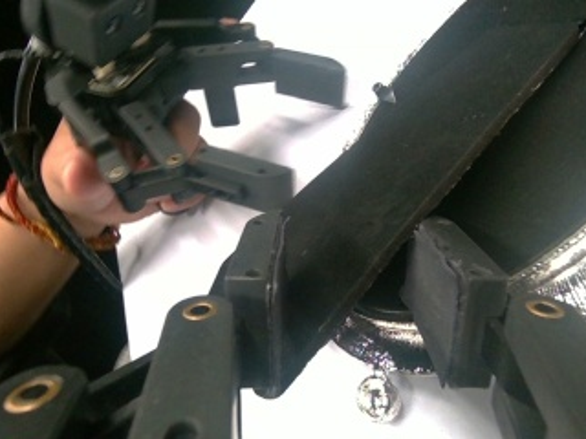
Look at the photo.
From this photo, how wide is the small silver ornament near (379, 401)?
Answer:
0.014 m
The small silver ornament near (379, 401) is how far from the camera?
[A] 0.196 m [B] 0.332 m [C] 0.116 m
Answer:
C
